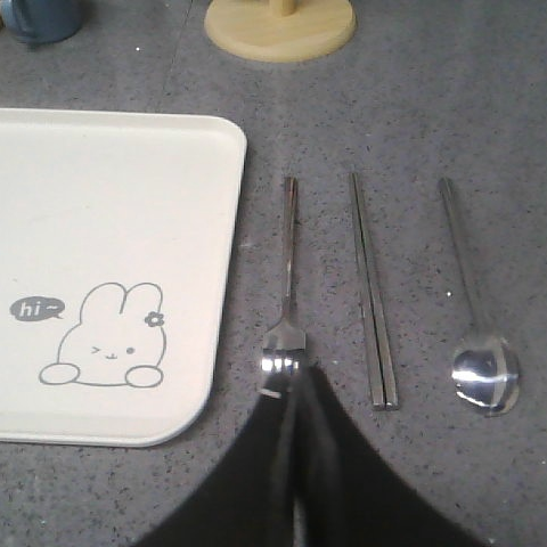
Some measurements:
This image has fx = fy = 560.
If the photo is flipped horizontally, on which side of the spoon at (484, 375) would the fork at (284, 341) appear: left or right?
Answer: right
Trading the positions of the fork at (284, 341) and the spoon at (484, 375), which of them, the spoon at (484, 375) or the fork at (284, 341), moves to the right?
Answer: the fork
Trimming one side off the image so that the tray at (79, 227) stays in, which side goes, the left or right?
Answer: right
